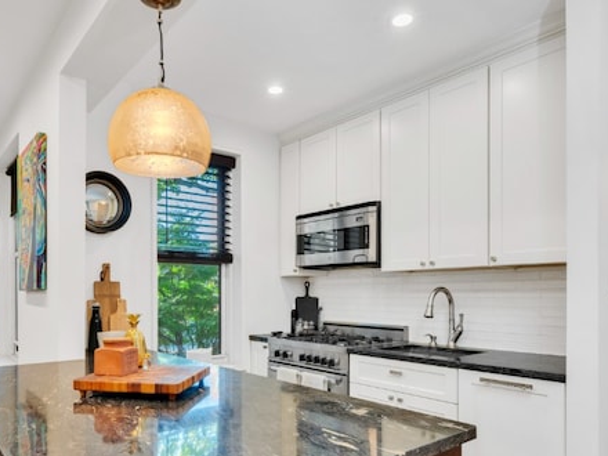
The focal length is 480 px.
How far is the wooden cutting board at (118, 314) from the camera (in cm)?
298.0
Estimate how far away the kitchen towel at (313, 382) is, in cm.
318.6
